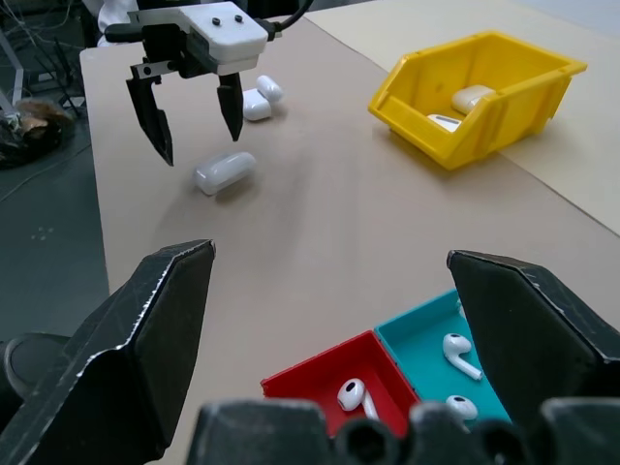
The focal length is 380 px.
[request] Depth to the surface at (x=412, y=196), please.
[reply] Around 363 mm.
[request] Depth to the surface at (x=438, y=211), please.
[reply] Around 347 mm.
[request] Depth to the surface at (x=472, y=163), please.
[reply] Around 397 mm.
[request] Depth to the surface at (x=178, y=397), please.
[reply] Around 72 mm.
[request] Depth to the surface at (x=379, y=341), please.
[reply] Around 223 mm.
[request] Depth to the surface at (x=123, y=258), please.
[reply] Around 323 mm.
